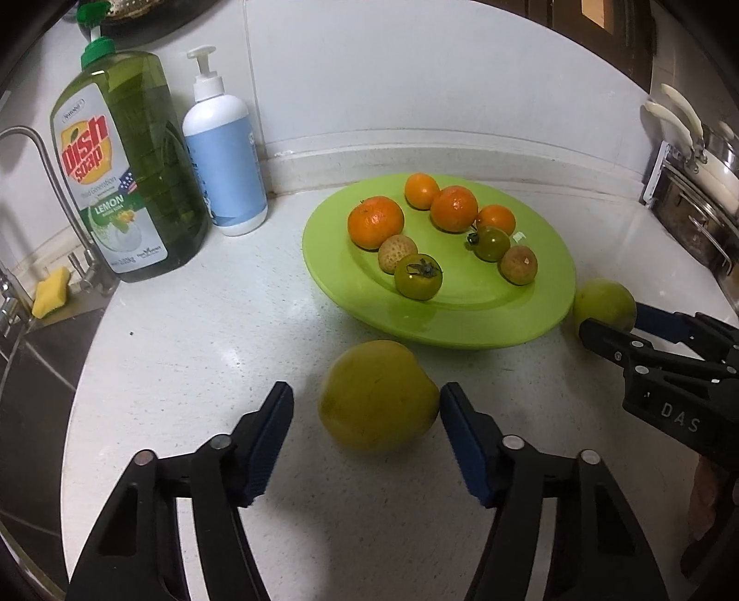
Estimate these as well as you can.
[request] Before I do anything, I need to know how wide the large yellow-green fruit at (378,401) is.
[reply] ~4.4 cm
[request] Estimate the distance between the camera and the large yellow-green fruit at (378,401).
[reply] ~9.9 cm
